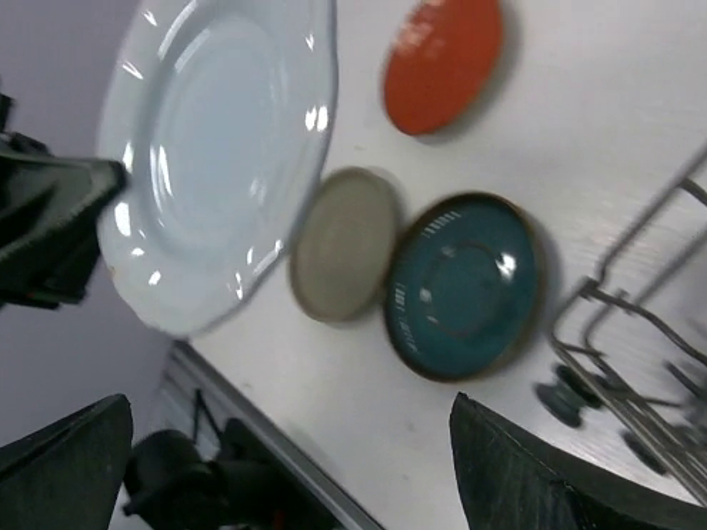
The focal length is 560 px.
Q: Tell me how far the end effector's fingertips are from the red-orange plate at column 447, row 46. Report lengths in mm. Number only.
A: 400
